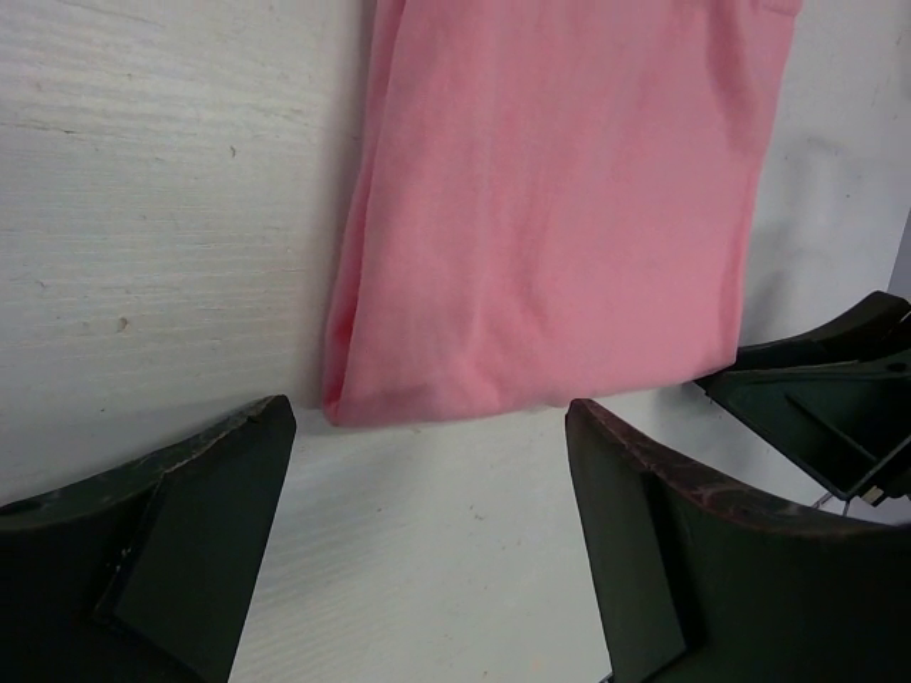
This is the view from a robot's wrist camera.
(1) Is the pink cloth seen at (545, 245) inside 10cm of the manipulator's finger tips? Write 1 for yes and 0 for no.
Solution: 1
